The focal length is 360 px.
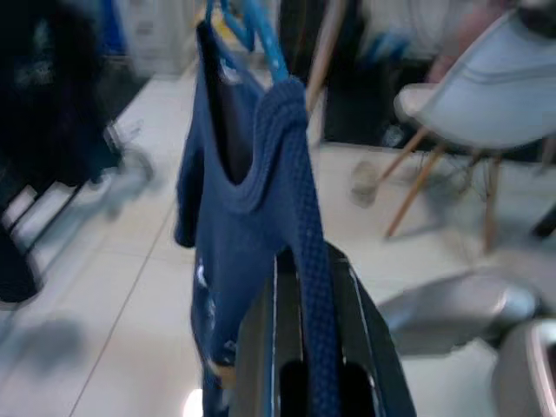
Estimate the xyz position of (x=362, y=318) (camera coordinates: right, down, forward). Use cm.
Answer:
(1.7, 2.3, 7.1)

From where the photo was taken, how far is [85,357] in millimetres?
940

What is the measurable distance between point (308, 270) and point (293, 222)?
1.2 centimetres

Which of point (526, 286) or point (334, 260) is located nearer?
point (334, 260)

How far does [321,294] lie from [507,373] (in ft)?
1.324

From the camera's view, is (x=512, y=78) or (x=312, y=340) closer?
(x=312, y=340)

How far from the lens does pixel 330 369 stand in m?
0.064

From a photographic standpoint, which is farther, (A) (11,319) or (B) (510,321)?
(A) (11,319)

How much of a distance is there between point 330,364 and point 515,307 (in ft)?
1.452

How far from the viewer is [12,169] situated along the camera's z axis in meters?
1.013

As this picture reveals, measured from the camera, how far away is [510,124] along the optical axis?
0.893 metres

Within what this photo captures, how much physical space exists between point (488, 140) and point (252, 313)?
1038mm

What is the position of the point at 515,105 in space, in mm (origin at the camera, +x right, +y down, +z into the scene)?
(587, -247, 868)

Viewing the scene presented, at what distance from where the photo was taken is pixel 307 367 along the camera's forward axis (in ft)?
0.211

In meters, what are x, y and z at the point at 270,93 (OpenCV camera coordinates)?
(-0.002, -0.025, 0.079)

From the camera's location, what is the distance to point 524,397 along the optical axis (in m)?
0.332

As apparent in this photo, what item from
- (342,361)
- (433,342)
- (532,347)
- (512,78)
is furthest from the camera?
(512,78)

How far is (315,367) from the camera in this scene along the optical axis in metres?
0.064

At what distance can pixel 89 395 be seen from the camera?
88.0cm

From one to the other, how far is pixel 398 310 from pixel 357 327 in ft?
1.530

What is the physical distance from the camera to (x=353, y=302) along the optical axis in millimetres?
73

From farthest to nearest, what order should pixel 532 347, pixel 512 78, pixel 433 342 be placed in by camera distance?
pixel 512 78, pixel 433 342, pixel 532 347

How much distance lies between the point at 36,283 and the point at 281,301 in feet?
3.544
